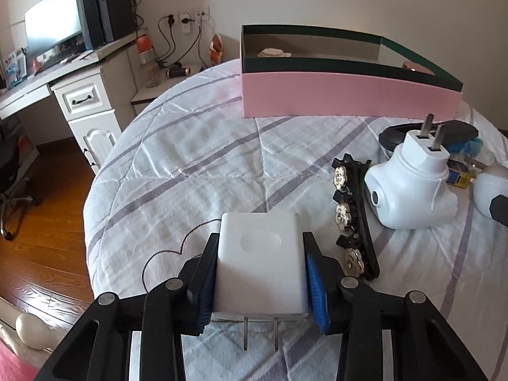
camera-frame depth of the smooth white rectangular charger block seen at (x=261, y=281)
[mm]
~89mm.
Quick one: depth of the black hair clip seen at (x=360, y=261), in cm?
~10.0cm.
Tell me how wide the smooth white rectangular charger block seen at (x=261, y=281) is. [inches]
~1.5in.
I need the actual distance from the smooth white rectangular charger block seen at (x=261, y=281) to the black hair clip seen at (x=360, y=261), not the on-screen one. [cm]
~4.9cm.
